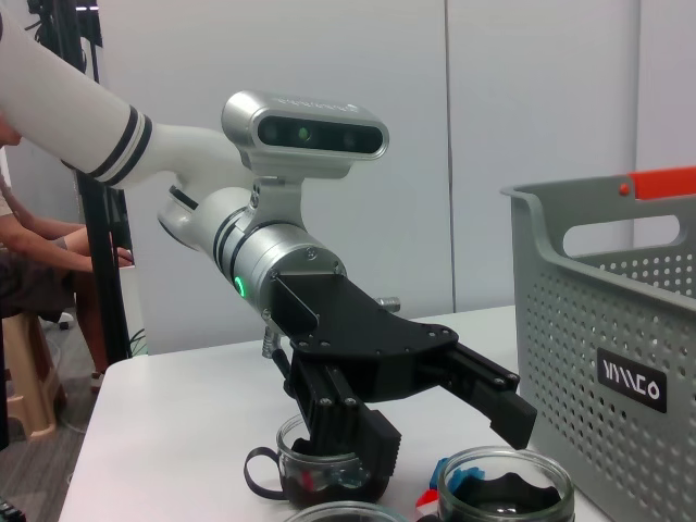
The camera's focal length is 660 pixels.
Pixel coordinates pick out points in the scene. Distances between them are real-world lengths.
What's the straight distance from pixel <274, 48> over to pixel <419, 497>? roughly 519 mm
How far is pixel <275, 484> to pixel <550, 218>? It comes to 292 mm.
Are the camera and pixel <526, 374> more than 300 mm apart? Answer yes or no. yes
Checking: how far is pixel <275, 484> from my camera right now? About 476 mm.
